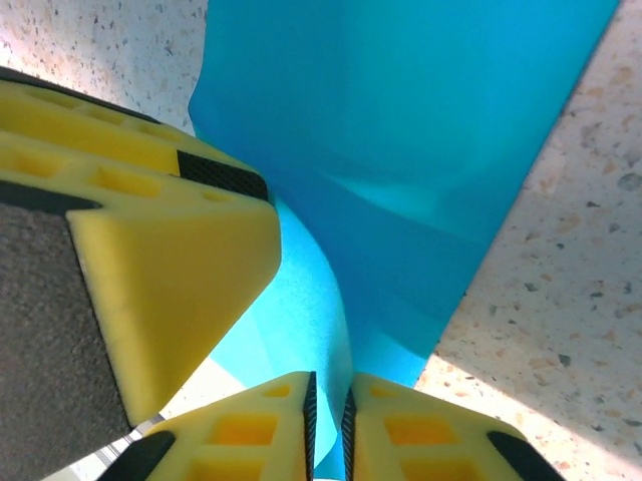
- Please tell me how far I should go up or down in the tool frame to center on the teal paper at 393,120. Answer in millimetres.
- up: 58 mm
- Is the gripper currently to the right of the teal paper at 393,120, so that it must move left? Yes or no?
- no
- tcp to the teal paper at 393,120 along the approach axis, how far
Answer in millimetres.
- about 26 mm
